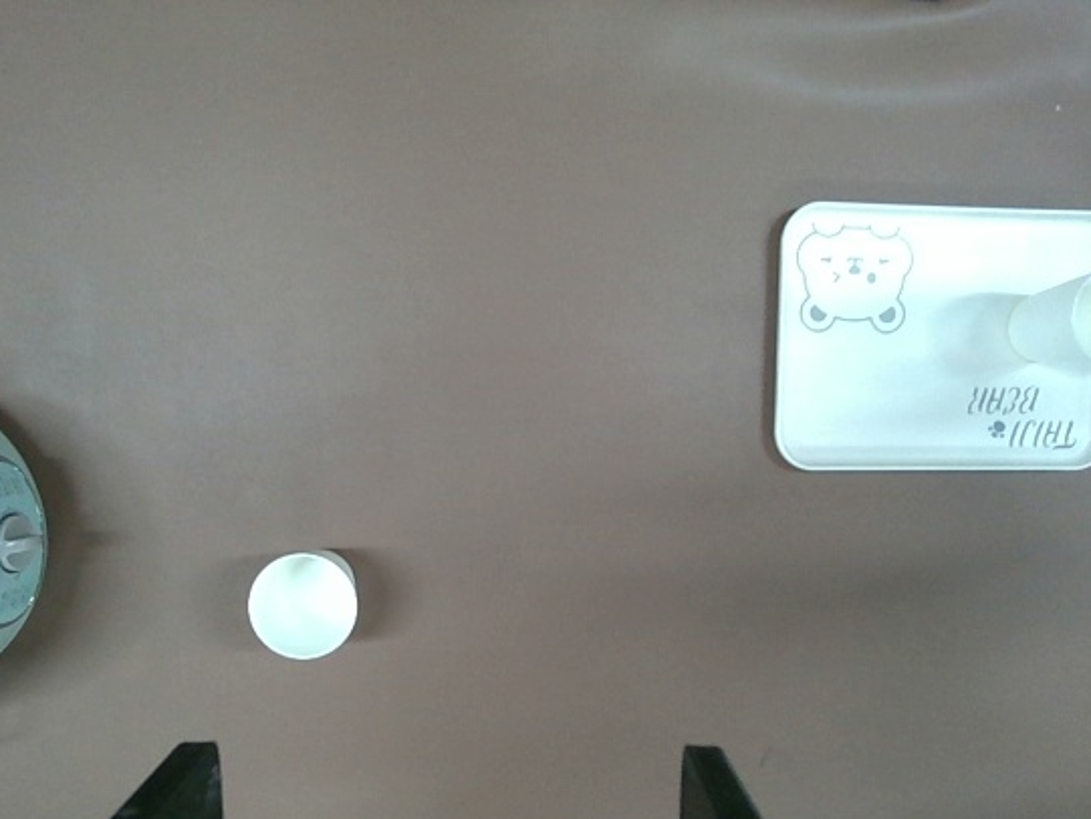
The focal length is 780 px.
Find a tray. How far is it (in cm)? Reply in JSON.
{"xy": [900, 368], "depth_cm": 66.5}
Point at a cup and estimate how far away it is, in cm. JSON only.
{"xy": [1079, 323], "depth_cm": 59.4}
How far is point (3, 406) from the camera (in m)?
0.608
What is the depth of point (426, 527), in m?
0.645
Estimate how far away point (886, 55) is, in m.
0.642
